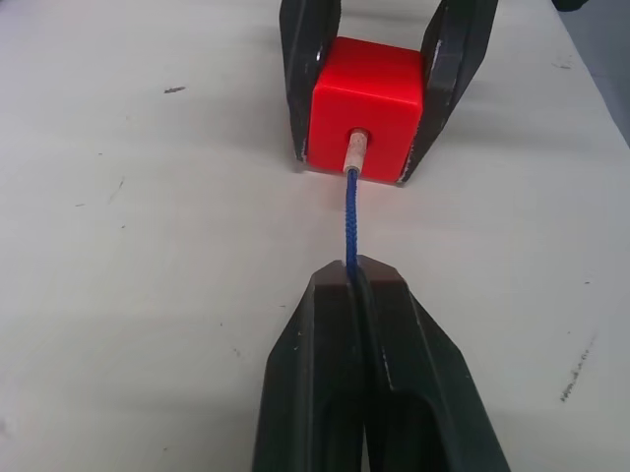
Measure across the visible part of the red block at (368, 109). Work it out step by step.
Physical span ≈ 2.9 cm
Edge pixels: (312, 99), (418, 119)
Span in the image = √((418 - 312)² + (119 - 99)²) = 108 px
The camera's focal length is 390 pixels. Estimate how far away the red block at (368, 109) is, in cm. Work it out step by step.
Depth = focal length × physical span / span in the image = 390 × 2.9 / 108 = 10.5 cm
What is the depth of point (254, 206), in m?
0.12
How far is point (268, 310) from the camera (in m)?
0.10
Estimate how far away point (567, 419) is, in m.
0.09
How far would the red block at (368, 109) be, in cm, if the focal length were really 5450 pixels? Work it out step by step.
Depth = focal length × physical span / span in the image = 5450 × 2.9 / 108 = 146.3 cm
